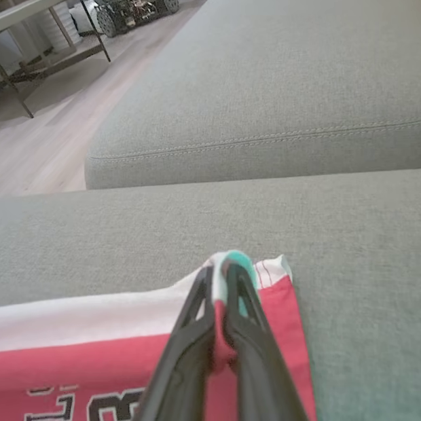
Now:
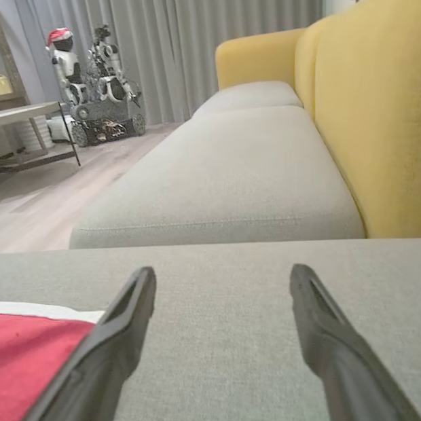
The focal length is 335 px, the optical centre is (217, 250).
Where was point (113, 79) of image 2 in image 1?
out of view
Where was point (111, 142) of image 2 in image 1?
[141, 26]
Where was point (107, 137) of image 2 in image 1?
[137, 21]
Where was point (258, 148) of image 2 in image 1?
[323, 10]
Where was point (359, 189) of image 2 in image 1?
out of view
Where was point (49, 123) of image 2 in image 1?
[72, 13]
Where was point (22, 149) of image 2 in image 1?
[49, 49]
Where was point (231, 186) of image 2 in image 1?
[286, 77]
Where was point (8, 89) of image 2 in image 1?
out of view
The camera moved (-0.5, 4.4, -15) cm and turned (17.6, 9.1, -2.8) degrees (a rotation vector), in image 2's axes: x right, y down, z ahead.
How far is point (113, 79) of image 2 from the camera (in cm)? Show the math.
Match in image 1: out of view, so can't triangulate
Depth by eye ≈ 314.8 cm
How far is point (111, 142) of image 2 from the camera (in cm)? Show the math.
Match in image 1: (141, 26)
Lens distortion: small
With the camera's turn undone = (141, 26) rotated by (-17.6, -9.1, 2.8) degrees = (105, 143)
Parallax in x = 105 - 111 = -6 px, too small to triangulate
Depth by eye ≈ 321.4 cm
